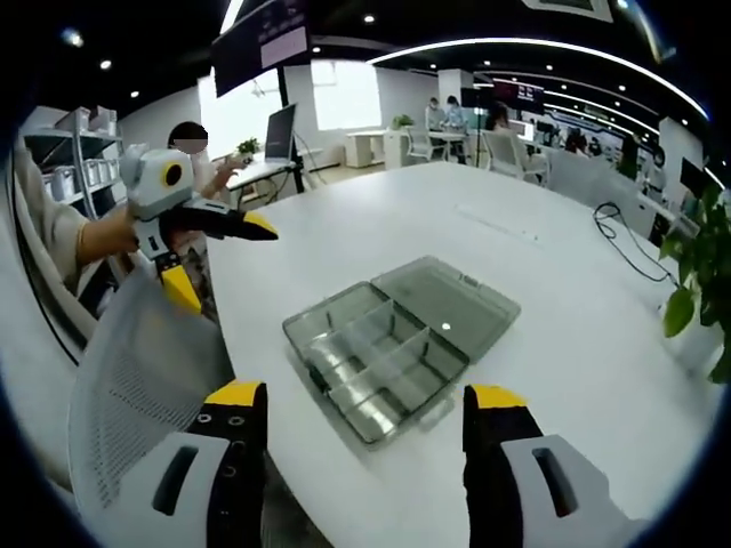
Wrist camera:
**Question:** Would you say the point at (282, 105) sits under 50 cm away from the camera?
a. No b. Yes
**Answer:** a

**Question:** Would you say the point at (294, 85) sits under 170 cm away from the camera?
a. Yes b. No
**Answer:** b

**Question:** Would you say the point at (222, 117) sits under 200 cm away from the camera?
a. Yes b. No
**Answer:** b

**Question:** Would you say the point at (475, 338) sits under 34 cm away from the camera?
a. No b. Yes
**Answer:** b

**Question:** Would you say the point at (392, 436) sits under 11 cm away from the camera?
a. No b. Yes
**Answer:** a

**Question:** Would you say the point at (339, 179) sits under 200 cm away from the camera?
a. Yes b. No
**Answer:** b

